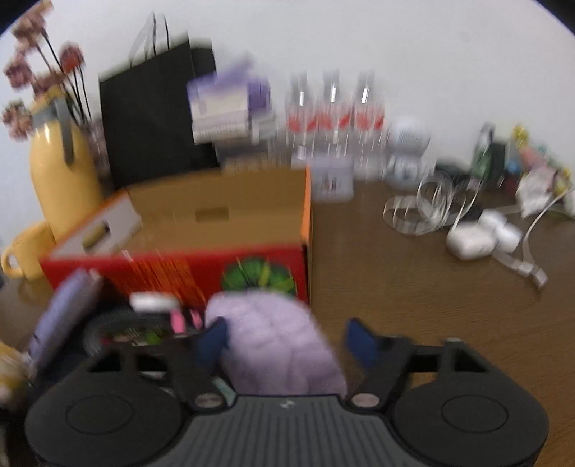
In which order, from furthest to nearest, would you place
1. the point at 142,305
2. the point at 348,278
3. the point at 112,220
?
the point at 112,220
the point at 348,278
the point at 142,305

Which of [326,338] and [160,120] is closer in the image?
[326,338]

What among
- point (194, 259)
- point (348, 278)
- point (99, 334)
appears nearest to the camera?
point (99, 334)

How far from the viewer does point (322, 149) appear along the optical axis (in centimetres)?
47.1

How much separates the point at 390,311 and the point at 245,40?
539mm

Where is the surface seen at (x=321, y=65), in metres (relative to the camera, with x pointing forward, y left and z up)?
(0.412, -0.060, 0.370)

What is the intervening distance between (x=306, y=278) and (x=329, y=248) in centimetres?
11.2

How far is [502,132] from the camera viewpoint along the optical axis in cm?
41.2

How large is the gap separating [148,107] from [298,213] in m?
0.352

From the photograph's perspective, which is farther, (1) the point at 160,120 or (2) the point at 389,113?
(2) the point at 389,113

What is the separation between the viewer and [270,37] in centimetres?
38.7

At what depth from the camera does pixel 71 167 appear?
13.04 inches

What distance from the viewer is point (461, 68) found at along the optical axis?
360mm

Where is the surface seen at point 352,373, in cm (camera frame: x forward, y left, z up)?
(15.9, -4.0, -7.5)

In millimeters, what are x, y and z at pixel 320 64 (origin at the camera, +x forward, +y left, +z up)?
(411, -57, 372)

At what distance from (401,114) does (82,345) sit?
60.3 cm

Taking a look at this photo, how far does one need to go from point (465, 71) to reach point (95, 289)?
0.702m

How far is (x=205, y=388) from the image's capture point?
60mm

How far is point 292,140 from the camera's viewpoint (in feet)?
1.516

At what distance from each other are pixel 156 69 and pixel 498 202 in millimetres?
669

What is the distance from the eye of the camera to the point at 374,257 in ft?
0.917

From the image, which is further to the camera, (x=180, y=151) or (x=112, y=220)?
(x=180, y=151)

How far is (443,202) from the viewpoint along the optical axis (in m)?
0.349
